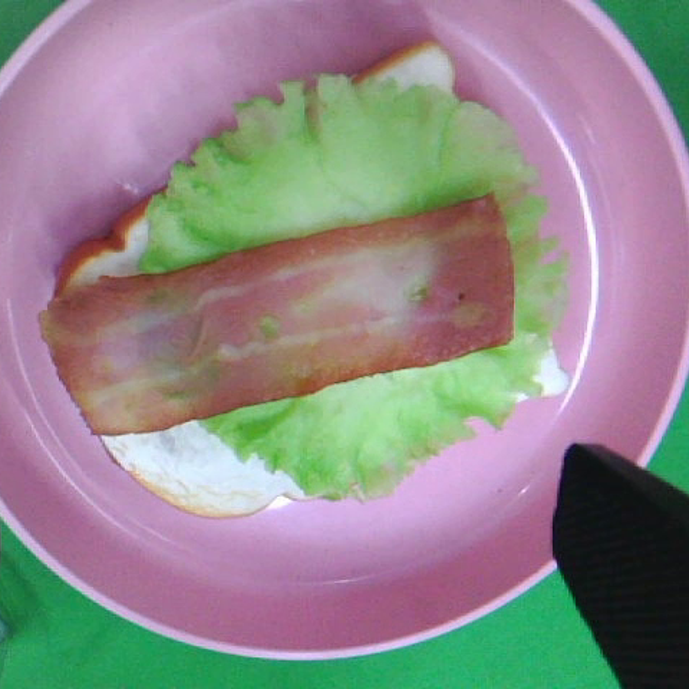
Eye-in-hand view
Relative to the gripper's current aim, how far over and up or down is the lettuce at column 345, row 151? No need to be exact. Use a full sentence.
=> Lining the jaws up with the lettuce at column 345, row 151 requires a translation of 0.02 meters right and 0.05 meters up.
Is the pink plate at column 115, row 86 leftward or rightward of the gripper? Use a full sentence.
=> With respect to the fingers, the pink plate at column 115, row 86 is located on the left.
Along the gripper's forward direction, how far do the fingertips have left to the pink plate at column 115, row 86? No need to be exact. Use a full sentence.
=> In the gripper's forward direction, the gap from the tips to the pink plate at column 115, row 86 measures 0.10 meters.
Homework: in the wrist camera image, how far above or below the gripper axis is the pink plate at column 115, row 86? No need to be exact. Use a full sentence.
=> In the end effector frame, the vertical misalignment between the approach axis and the pink plate at column 115, row 86 is 0.06 meters up.
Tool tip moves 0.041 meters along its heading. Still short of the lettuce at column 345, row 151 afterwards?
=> yes
